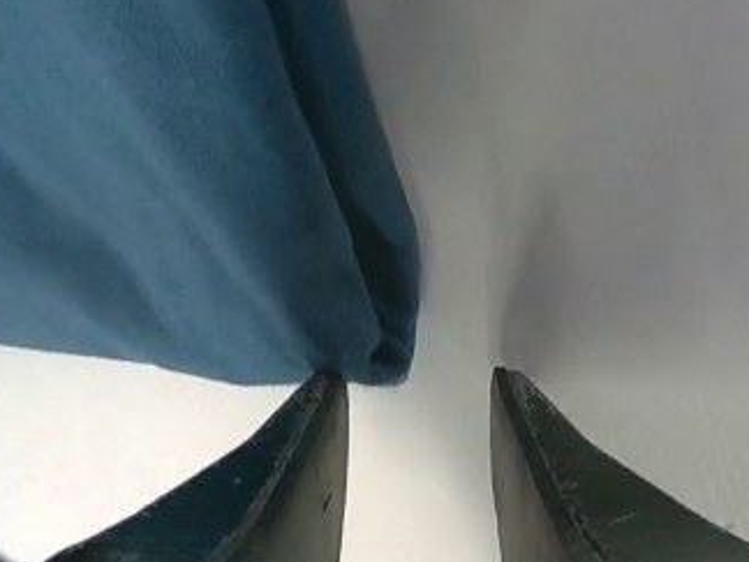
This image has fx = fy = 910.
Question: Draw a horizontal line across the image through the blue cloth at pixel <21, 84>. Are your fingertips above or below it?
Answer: Below.

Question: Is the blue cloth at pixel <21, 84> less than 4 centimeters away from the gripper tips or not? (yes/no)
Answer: No.

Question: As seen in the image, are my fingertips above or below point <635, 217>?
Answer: Below.

